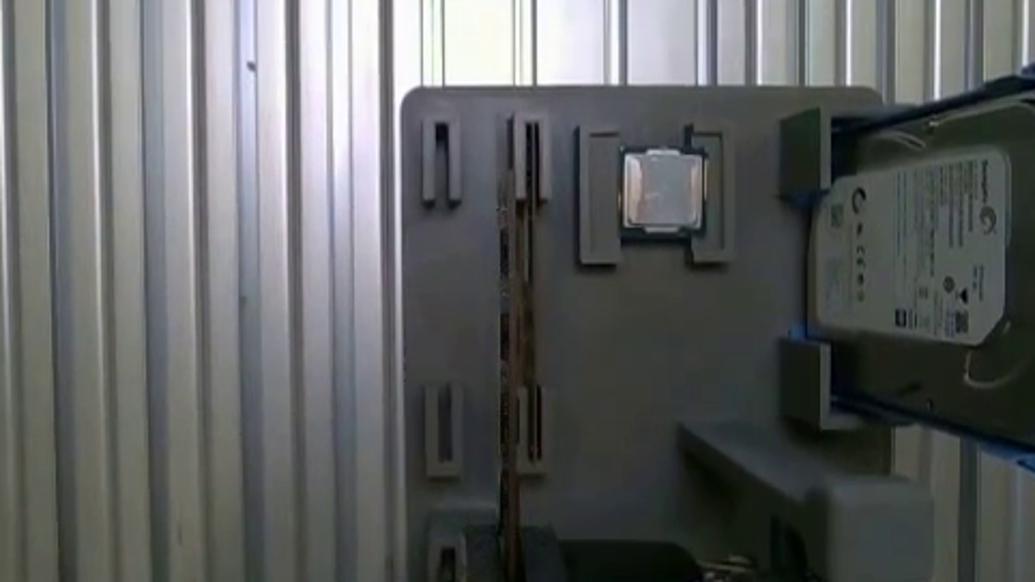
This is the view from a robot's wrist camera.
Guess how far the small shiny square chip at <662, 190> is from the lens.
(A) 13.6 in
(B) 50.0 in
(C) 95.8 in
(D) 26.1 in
A
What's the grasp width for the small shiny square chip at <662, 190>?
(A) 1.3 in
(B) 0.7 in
A
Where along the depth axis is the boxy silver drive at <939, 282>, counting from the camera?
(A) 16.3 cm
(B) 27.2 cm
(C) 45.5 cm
B
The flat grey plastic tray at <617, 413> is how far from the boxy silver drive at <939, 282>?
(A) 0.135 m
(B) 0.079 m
A
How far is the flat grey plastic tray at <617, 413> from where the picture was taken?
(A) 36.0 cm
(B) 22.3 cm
A
